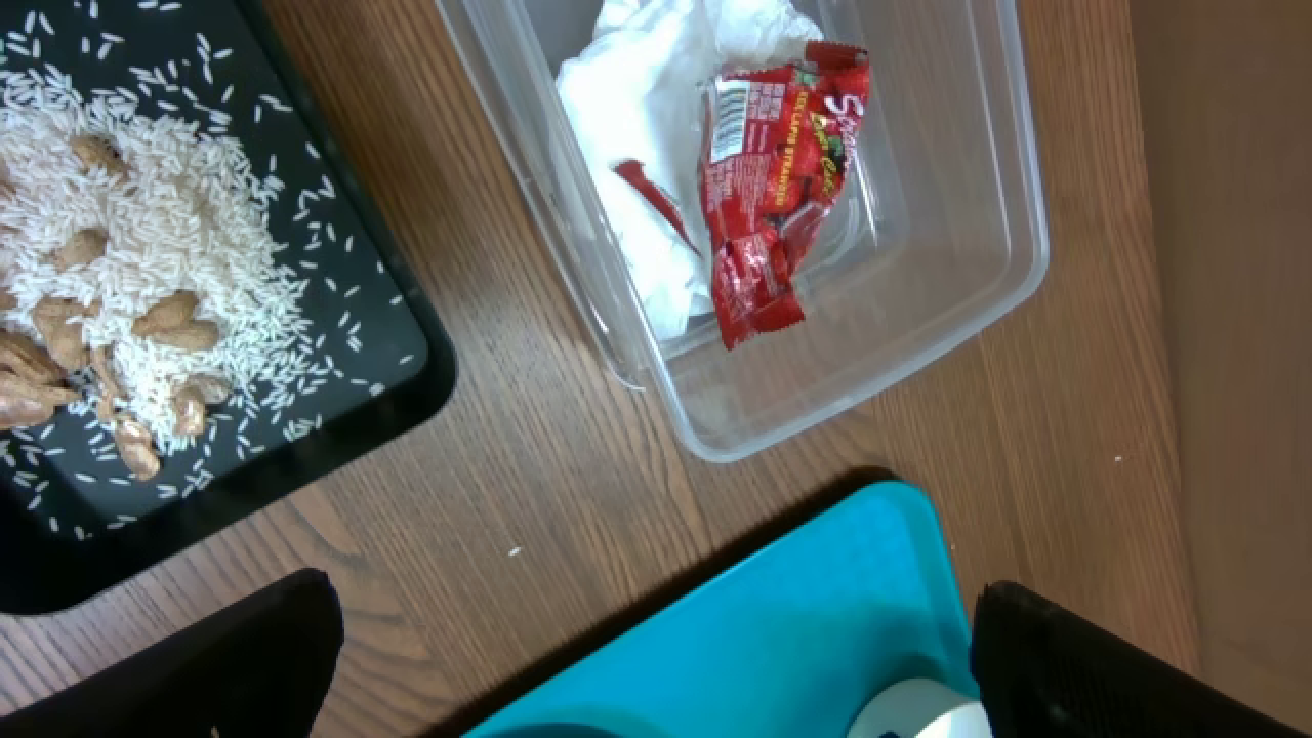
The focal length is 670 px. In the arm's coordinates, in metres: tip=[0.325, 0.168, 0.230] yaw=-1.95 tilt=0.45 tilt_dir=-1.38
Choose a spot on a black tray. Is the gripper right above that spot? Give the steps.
Black tray: pixel (126, 523)
Spot straight below the gripper: (468, 340)
Error right in the picture ≈ -0.142 m
Error up in the picture ≈ -0.070 m
Picture right, in the arm's axes = (cos(yaw), sin(yaw)) = (cos(-1.95), sin(-1.95)) = (-0.370, -0.929)
Picture up, in the arm's axes = (-sin(yaw), cos(yaw)) = (0.929, -0.370)
Move = error right · picture right + error up · picture up = -0.142 · (-0.370, -0.929) + (-0.070) · (0.929, -0.370) = (-0.012, 0.158) m
New position = tip + move = (0.325, 0.168) + (-0.012, 0.158) = (0.313, 0.326) m
Distance to move = √((-0.012)² + 0.158²) = 0.158 m
Lined up (within 0.02 m)? 0.158 ≥ 0.02, so no
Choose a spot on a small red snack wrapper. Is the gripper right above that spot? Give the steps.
Small red snack wrapper: pixel (786, 111)
Spot straight below the gripper: (468, 340)
Error right in the picture ≈ 0.121 m
Error up in the picture ≈ 0.098 m
Picture right, in the arm's axes = (cos(yaw), sin(yaw)) = (cos(-1.95), sin(-1.95)) = (-0.370, -0.929)
Picture up, in the arm's axes = (-sin(yaw), cos(yaw)) = (0.929, -0.370)
Move = error right · picture right + error up · picture up = 0.121 · (-0.370, -0.929) + 0.098 · (0.929, -0.370) = (0.046, -0.149) m
New position = tip + move = (0.325, 0.168) + (0.046, -0.149) = (0.371, 0.019) m
Distance to move = √(0.046² + (-0.149)²) = 0.156 m
Lined up (within 0.02 m)? 0.156 ≥ 0.02, so no
